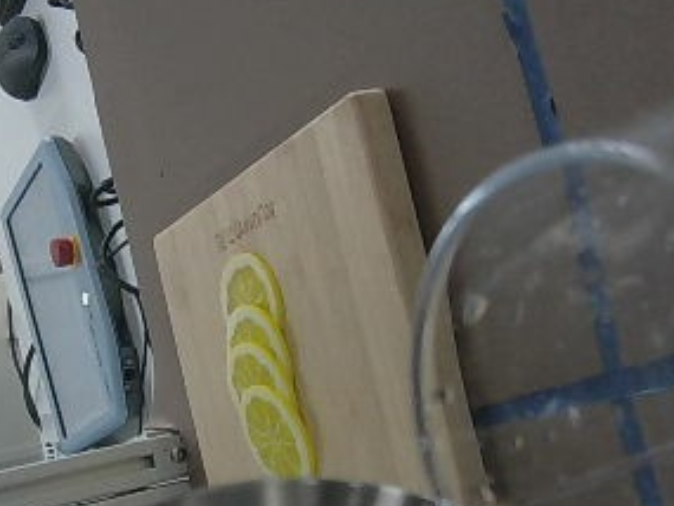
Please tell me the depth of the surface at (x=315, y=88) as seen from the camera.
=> I'd say 522 millimetres.
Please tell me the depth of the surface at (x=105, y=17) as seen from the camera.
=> I'd say 726 millimetres.
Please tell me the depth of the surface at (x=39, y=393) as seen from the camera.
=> I'd say 1277 millimetres.
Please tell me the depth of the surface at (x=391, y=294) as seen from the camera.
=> I'd say 463 millimetres.
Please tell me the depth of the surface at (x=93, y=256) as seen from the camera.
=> I'd say 1025 millimetres.
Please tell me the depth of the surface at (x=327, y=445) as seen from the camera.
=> I'd say 521 millimetres.
